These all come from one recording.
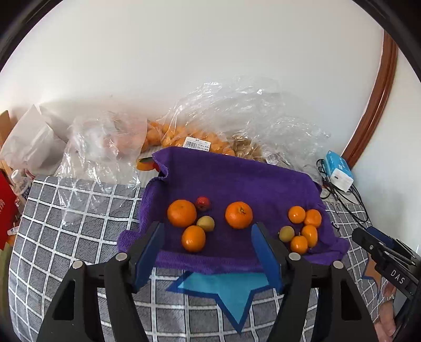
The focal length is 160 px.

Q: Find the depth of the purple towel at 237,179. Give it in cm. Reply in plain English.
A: The purple towel at 237,179 sits about 32.3 cm away.
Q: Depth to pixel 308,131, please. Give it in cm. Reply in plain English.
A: Maybe 34.4 cm.
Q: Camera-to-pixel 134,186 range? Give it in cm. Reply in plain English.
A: Its depth is about 22.8 cm.
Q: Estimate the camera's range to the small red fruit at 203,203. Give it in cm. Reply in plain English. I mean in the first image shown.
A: It's roughly 24.7 cm from the lens.
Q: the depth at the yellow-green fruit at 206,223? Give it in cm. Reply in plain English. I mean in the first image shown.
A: Its depth is about 22.1 cm.
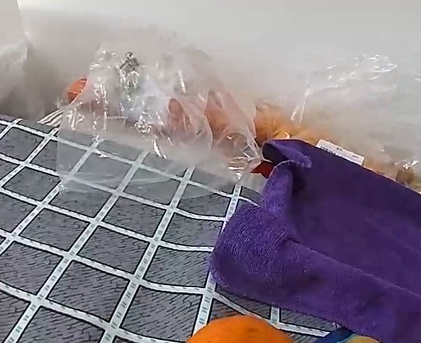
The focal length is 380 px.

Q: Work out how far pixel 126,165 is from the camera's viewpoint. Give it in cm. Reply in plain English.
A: About 29.9 cm.
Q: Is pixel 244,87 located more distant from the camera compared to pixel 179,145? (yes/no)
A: Yes.
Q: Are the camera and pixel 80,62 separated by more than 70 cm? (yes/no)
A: No.
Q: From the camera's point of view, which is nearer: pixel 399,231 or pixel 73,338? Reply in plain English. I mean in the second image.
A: Pixel 73,338 is nearer the lens.
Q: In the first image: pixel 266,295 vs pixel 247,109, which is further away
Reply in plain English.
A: Pixel 247,109, by depth.
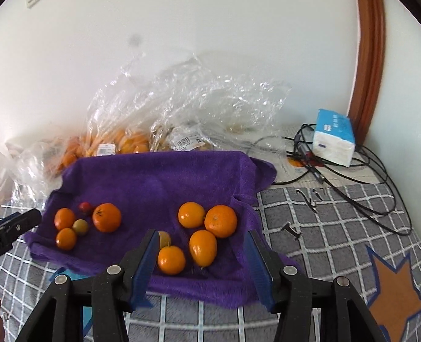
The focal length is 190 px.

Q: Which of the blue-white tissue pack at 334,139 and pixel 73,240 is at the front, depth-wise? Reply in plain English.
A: Closer: pixel 73,240
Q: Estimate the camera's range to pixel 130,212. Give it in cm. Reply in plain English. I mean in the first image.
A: Looks like 22.4 cm.
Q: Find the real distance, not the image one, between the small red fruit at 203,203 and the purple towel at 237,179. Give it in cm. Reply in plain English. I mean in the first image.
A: Straight line: 10.8 cm.
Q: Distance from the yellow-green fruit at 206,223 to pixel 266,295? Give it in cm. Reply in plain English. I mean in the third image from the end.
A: Around 14.1 cm, point to point.
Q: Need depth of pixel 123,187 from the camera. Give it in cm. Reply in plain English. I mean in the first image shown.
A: Depth: 24.8 cm.
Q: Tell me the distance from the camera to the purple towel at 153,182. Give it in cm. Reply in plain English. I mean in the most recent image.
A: Maybe 30.3 cm.
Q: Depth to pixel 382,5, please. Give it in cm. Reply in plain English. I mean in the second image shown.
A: 43.7 cm from the camera.
